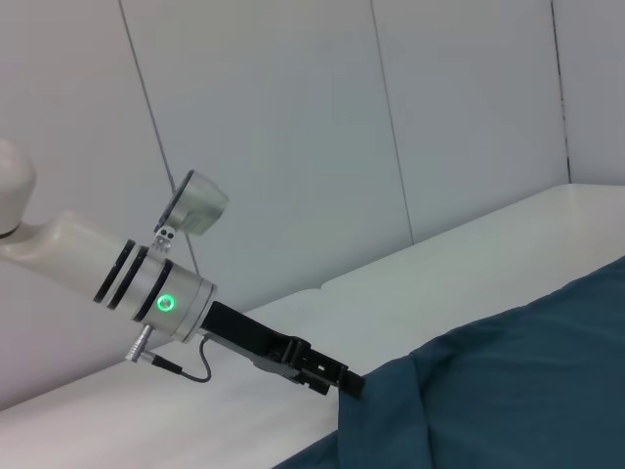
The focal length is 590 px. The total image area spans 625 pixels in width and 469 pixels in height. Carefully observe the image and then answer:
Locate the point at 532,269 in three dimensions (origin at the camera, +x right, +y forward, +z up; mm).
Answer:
(295, 818, -46)

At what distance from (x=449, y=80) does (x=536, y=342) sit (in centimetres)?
56.6

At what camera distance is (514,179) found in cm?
114.3

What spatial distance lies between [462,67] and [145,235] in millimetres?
611

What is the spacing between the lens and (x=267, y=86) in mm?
892

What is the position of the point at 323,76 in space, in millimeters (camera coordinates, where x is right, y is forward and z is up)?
(9, 930, 250)

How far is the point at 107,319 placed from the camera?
849mm

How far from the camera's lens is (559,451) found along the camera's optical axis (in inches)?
17.87

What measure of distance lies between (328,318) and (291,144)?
11.21 inches

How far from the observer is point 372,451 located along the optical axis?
1.658 feet

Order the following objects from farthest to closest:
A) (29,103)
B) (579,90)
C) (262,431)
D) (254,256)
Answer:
1. (579,90)
2. (254,256)
3. (29,103)
4. (262,431)

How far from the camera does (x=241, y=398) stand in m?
0.657

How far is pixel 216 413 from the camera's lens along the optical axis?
0.639 metres

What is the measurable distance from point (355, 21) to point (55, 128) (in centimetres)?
47.7

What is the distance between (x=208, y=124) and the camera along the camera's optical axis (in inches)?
34.04

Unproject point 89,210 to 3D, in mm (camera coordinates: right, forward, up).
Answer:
(-312, 813, 35)

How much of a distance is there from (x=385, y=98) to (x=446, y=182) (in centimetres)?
19.9

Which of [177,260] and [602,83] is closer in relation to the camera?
[177,260]

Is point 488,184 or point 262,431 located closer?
point 262,431

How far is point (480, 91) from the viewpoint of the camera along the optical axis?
1.069 metres

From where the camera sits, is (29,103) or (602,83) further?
(602,83)

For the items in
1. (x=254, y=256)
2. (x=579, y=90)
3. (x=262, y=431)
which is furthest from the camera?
(x=579, y=90)

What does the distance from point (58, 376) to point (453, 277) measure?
573mm
